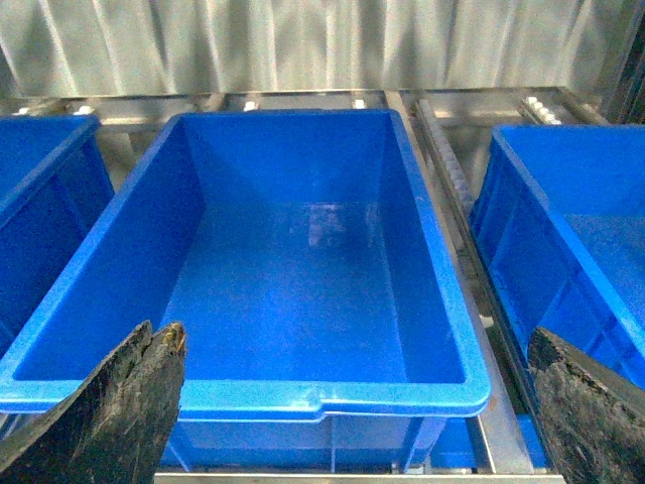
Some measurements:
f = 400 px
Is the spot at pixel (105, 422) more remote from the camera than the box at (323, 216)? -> No
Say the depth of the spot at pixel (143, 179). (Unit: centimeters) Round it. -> Approximately 51 centimeters
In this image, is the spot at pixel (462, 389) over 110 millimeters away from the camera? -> Yes
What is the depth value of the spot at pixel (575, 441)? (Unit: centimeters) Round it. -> Approximately 8 centimeters
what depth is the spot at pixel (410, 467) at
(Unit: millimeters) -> Approximately 374 millimeters
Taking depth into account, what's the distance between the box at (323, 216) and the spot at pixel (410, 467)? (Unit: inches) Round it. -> Approximately 18 inches
